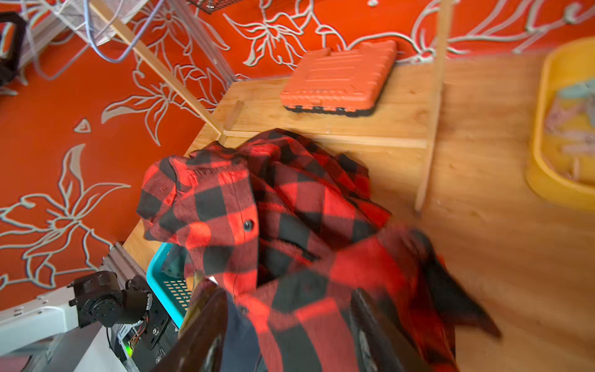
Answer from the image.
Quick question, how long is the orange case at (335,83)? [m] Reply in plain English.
The longest visible dimension of the orange case at (335,83) is 0.267m.
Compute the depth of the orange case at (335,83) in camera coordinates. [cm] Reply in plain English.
The range from the camera to the orange case at (335,83) is 51.4cm.
